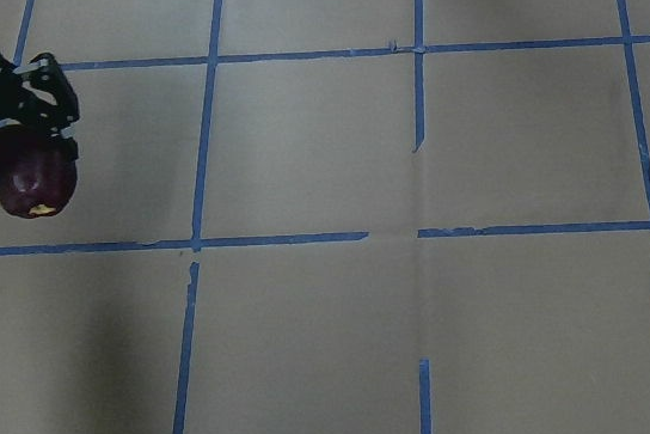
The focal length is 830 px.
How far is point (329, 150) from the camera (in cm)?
93.5
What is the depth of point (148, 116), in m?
0.962
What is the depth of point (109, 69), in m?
0.993
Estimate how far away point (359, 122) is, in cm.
94.6
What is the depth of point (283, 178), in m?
0.918
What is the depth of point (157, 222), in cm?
90.6
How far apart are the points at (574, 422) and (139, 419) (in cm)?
42.3
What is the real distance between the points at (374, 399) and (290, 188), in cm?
25.5
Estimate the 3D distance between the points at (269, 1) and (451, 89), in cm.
26.1
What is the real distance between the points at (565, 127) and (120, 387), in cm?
54.7
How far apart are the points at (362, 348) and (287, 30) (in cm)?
40.8
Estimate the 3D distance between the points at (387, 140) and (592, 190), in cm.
23.1
